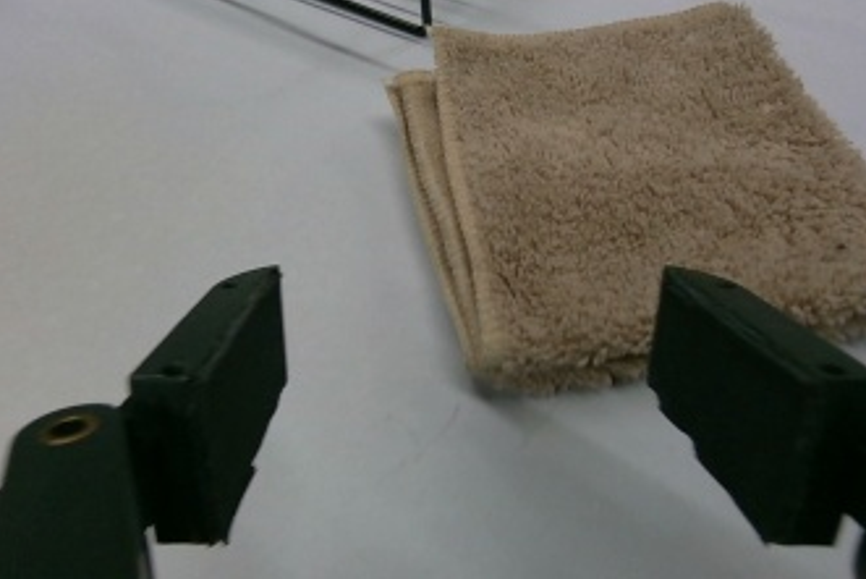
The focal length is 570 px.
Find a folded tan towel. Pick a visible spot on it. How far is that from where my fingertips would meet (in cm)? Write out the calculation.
Where the fingertips would meet: pixel (462, 307), depth ≈ 11.2 cm
Folded tan towel: pixel (673, 174), depth ≈ 16.8 cm
Ahead = object depth − fingertip depth = 16.8 − 11.2 = 5.6 cm
Right of the fingertips ≈ 6.8 cm
Down from the fingertips ≈ -3.6 cm
Distance = √(ahead² + right² + down²) = √(5.6² + 6.8² + (-3.6)²) = 9.5 cm
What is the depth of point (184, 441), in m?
0.067
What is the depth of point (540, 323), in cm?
13.9
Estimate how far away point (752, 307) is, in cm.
8.0
